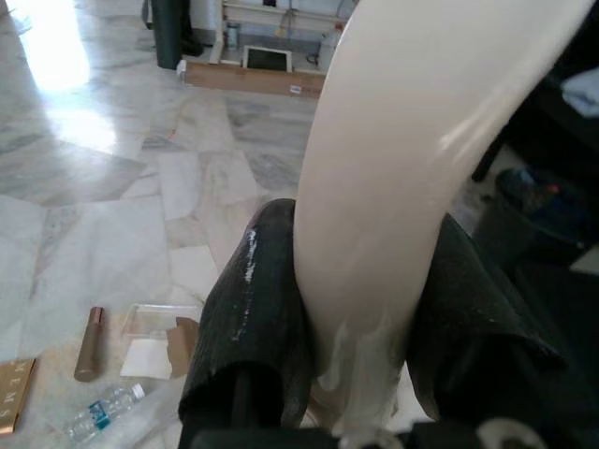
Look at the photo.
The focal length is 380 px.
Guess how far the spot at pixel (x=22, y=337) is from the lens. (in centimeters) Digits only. 78.1
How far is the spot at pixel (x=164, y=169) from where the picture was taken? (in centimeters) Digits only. 123.9
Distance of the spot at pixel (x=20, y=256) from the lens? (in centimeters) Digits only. 92.6
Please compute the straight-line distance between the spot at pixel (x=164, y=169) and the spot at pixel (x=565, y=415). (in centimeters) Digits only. 128.2
